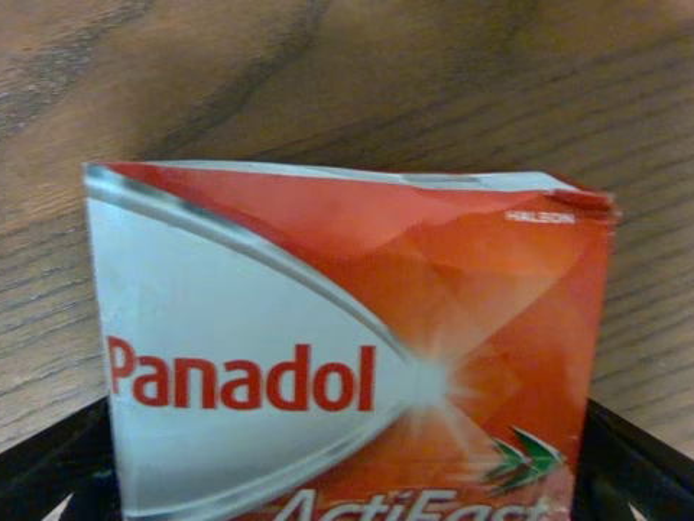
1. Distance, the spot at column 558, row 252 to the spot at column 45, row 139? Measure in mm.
About 93mm
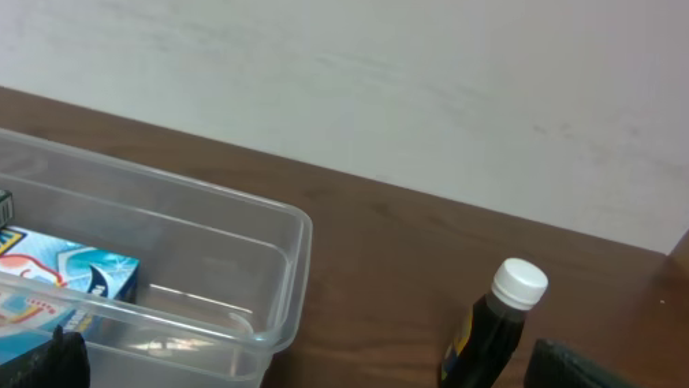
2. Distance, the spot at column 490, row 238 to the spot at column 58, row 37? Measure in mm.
About 600mm
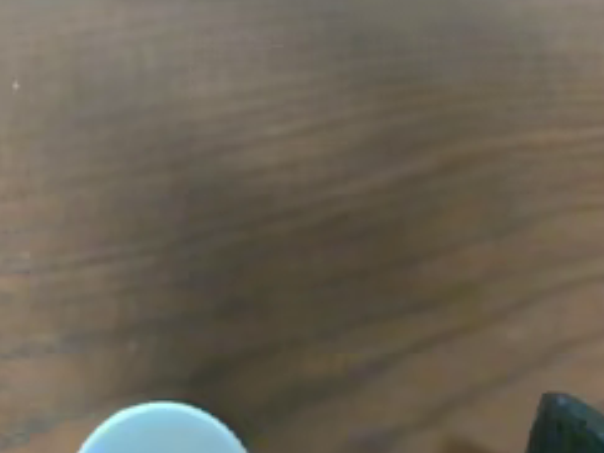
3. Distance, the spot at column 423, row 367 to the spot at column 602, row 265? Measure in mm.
About 70mm
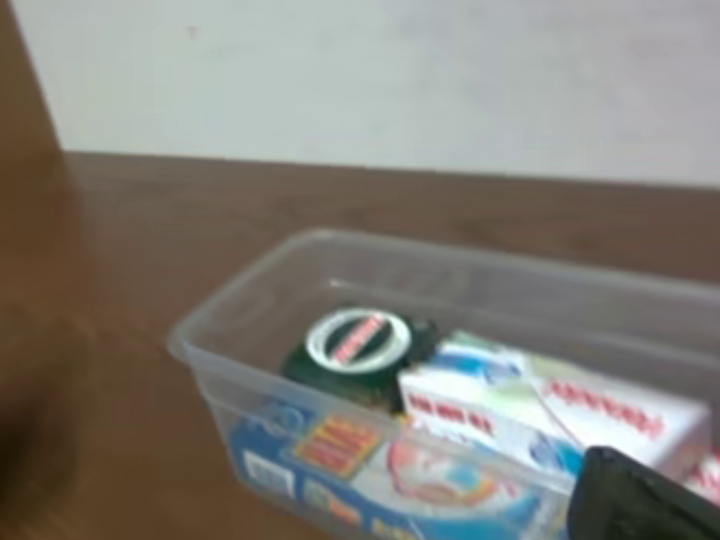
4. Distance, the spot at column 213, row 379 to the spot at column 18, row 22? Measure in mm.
About 854mm
